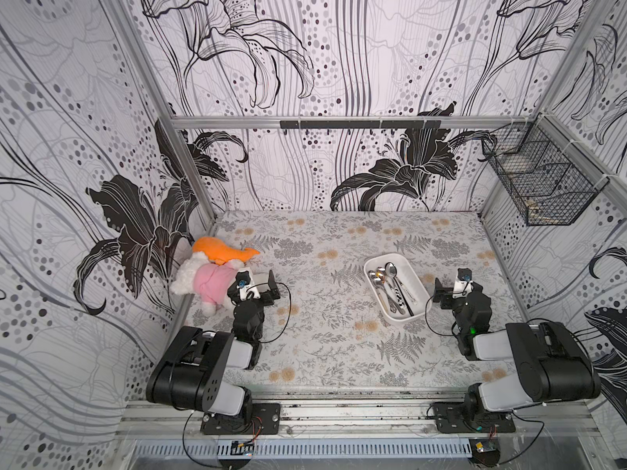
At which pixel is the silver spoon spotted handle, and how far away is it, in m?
(398, 297), 0.958 m
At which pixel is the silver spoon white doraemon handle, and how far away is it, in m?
(375, 279), 0.999 m
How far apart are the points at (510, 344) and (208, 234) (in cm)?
114.1
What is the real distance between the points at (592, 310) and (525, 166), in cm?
45.7
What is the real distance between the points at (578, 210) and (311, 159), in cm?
82.8
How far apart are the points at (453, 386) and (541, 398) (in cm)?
39.7
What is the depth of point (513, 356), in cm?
50.8
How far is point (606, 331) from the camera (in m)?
0.707
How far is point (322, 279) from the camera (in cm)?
103.3
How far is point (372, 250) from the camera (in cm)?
111.5
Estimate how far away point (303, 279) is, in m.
1.033
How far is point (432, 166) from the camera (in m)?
1.098
